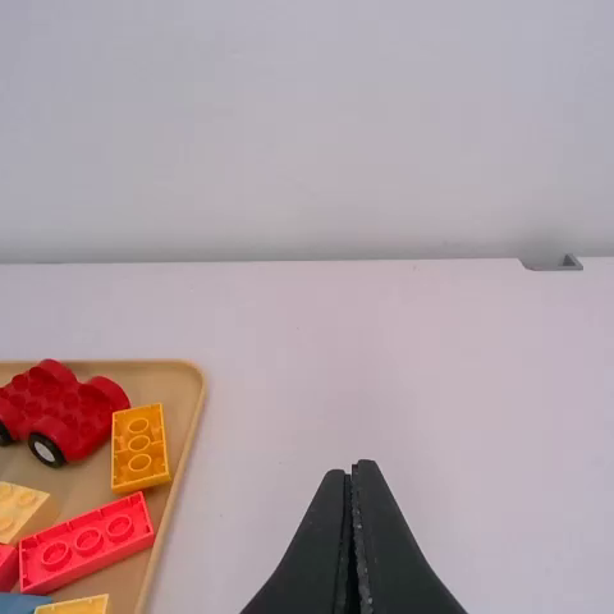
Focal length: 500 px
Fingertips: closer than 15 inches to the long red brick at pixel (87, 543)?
yep
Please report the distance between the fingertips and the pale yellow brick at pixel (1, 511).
274 millimetres
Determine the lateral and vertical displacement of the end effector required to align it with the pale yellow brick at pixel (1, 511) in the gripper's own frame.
193 millimetres to the left; 147 millimetres down
